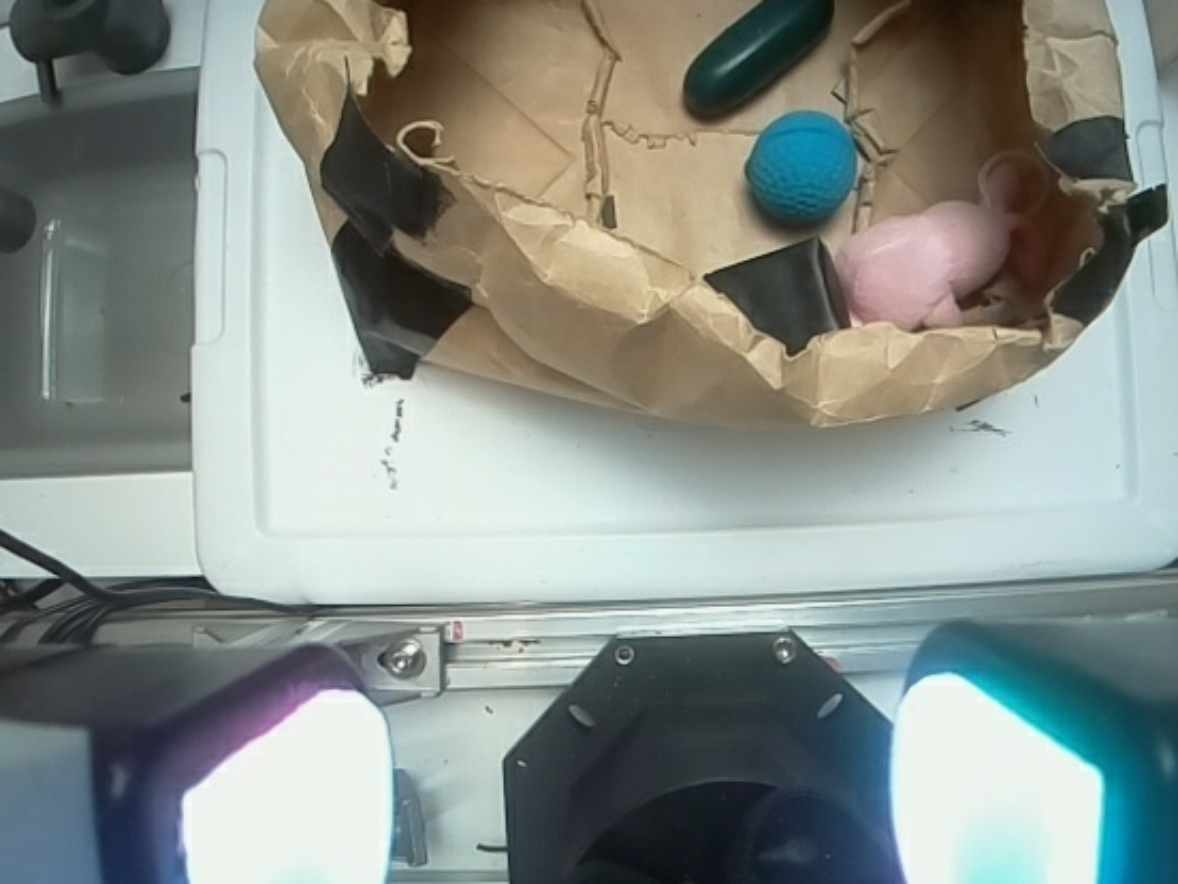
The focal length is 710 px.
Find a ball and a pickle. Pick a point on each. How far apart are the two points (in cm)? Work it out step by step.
Ball: at (803, 165), depth ≈ 25.5 cm
Pickle: at (758, 50), depth ≈ 27.0 cm
Gap across the image ≈ 5.4 cm
Depth gap = 27.0 - 25.5 = 1.5 cm
Straight-line distance = √(gap across the image² + depth gap²) = √(5.4² + 1.5²) = 5.6 cm
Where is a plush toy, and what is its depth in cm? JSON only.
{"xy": [929, 265], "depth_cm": 25.0}
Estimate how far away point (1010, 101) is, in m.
0.27
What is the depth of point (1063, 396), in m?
0.28
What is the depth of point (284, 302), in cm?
28.5
